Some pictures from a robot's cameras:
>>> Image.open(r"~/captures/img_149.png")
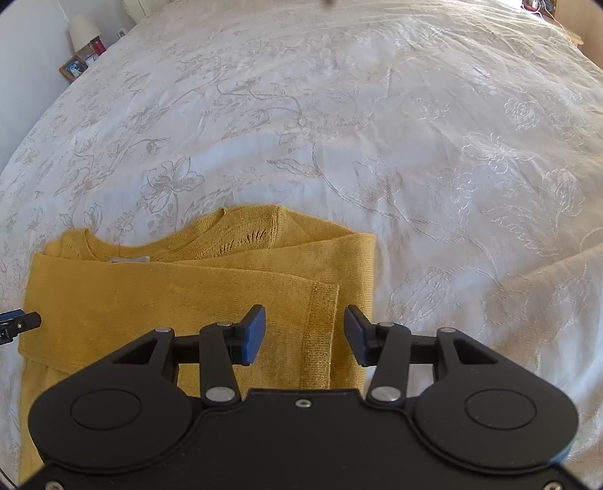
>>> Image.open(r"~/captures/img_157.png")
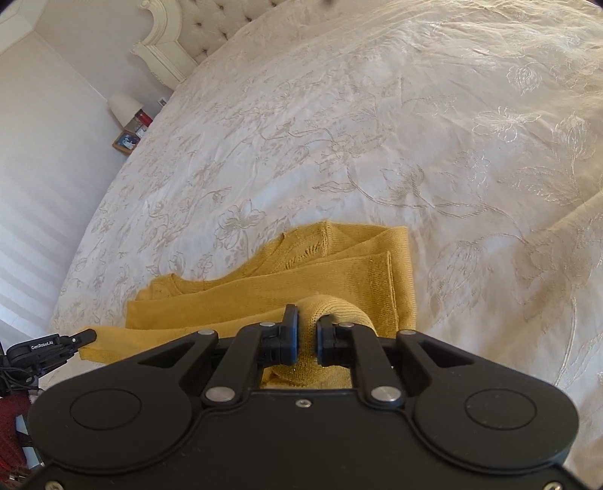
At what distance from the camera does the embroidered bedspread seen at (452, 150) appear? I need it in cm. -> 22.2 centimeters
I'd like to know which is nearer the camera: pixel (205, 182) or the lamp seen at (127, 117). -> Pixel (205, 182)
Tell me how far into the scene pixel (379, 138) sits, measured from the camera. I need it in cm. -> 28.4 centimeters
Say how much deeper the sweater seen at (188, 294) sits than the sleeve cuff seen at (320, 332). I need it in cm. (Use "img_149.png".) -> 2.5 centimeters
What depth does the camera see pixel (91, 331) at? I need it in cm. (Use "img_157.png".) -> 26.7 centimeters
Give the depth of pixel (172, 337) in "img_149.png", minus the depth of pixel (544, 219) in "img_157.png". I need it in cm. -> -6.0 centimeters
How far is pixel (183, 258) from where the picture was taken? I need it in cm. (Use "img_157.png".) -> 37.5 centimeters
